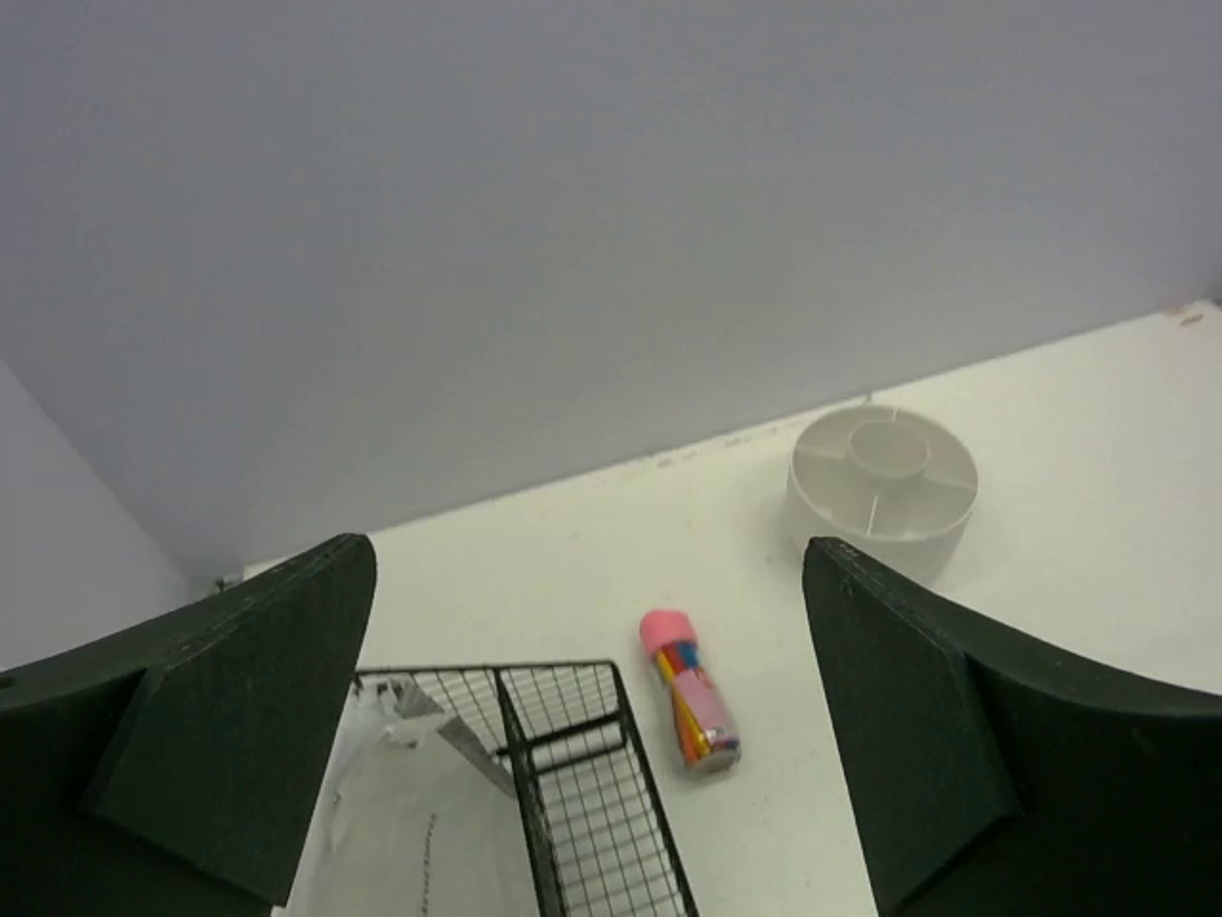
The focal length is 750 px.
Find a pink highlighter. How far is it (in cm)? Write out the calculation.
Location: (711, 746)
Edge pixels: (661, 609), (719, 771)
Apparent size = √((719 − 661)² + (771 − 609)²) = 172 px
True size ≈ 12.7 cm
Depth = focal length × true size / apparent size = 750 × 12.7 / 172 = 55.4 cm
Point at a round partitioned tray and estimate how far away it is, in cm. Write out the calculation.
Location: (884, 478)
Edge pixels: (790, 462), (971, 511)
Apparent size = √((971 − 790)² + (511 − 462)²) = 188 px
True size ≈ 14.3 cm
Depth = focal length × true size / apparent size = 750 × 14.3 / 188 = 57.0 cm
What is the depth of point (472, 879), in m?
0.352
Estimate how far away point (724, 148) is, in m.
0.559
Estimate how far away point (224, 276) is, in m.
0.518
